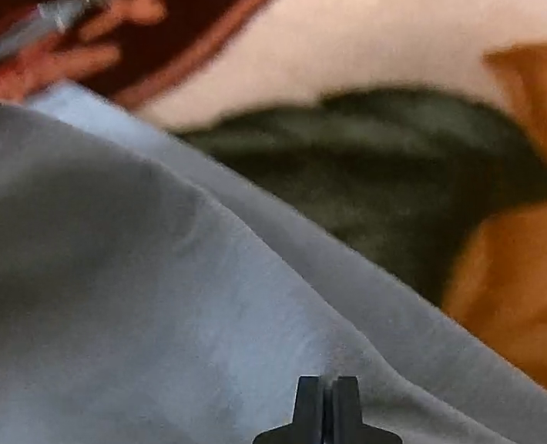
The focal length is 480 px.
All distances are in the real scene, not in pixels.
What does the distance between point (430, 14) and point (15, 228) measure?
0.288 metres

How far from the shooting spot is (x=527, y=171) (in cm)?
22.1

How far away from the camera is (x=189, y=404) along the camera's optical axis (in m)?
0.154

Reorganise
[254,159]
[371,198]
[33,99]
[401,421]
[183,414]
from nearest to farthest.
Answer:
[401,421], [183,414], [371,198], [254,159], [33,99]

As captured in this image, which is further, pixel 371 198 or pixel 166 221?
pixel 371 198

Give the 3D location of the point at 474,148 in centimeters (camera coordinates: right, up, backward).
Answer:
(10.5, 4.1, -23.4)

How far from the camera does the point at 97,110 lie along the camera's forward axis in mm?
284

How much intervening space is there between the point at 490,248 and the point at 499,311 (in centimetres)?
3.2

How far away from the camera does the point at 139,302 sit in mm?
176

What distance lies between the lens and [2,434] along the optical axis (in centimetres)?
15.6

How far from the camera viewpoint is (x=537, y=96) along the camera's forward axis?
0.247 metres

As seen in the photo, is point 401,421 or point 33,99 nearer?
point 401,421

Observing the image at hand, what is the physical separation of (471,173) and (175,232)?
0.481ft

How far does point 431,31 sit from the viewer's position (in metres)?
0.291

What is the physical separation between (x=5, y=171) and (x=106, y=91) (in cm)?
15.2

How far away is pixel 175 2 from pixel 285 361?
346mm

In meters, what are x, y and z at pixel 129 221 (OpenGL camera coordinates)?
(-0.057, 0.001, -0.184)

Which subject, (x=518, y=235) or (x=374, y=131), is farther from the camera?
(x=374, y=131)

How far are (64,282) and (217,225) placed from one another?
6.9 centimetres

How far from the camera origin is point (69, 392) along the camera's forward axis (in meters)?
0.163

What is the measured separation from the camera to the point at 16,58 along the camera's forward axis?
375 mm

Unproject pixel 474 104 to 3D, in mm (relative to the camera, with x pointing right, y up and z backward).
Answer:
(114, 71, -252)

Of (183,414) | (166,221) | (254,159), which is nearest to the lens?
(183,414)
